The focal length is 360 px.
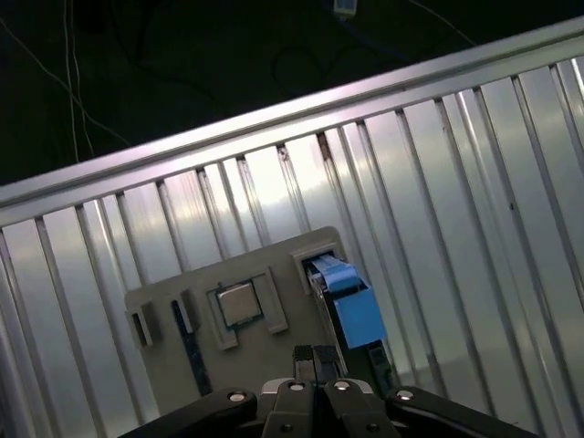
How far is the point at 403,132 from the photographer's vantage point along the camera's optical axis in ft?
1.165

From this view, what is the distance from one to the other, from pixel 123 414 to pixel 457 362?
12.64 inches

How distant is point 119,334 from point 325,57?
3.629 feet

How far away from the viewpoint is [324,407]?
0.112 metres

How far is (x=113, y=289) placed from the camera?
341mm

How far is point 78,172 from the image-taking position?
340 millimetres

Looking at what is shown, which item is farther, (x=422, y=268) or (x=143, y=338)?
(x=422, y=268)

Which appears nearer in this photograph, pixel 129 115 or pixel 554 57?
pixel 554 57

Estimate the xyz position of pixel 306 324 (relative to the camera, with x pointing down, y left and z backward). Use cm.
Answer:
(9.3, -1.5, -33.2)

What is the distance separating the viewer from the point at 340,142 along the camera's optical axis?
13.75 inches

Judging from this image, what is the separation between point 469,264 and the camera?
1.143ft

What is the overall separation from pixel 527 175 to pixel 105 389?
0.456m

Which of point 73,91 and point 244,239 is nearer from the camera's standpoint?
point 244,239

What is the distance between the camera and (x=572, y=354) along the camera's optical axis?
1.140ft

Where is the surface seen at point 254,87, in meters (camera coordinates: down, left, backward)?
(-0.445, 0.117, -1.183)

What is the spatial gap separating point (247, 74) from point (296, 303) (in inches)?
40.49

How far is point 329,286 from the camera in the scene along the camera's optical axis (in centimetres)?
18.1

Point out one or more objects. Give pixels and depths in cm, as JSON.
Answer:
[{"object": "grey fixture", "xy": [169, 295], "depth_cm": 33.1}, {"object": "CPU chip", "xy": [238, 304], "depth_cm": 32.4}]
